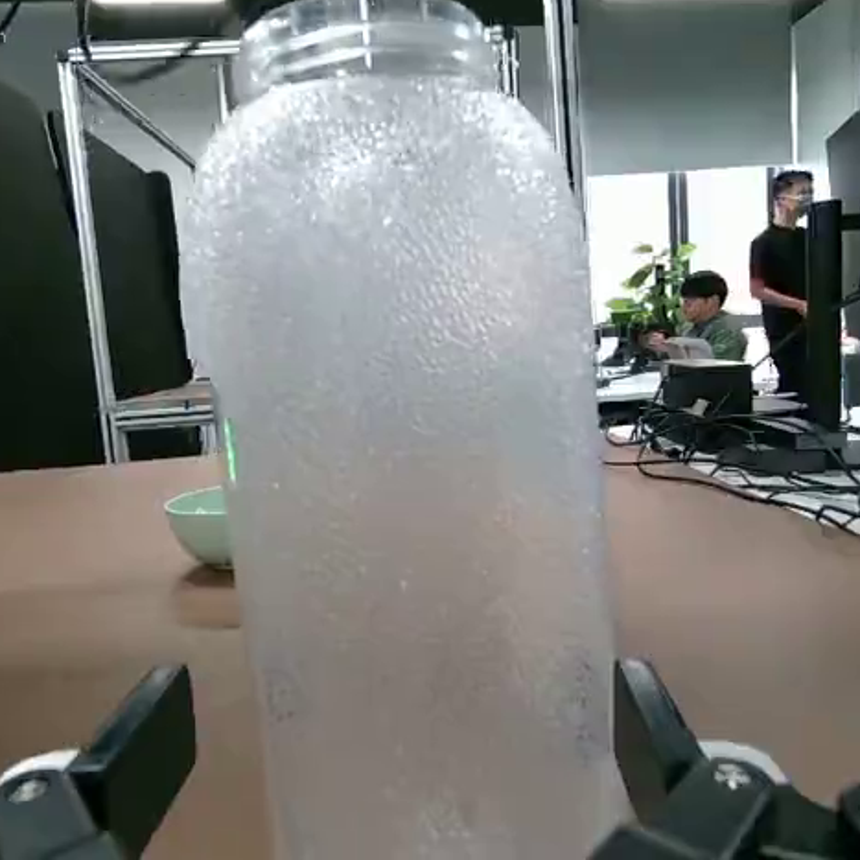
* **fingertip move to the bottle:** right 0.1 in, up 2.0 in, back 0.8 in
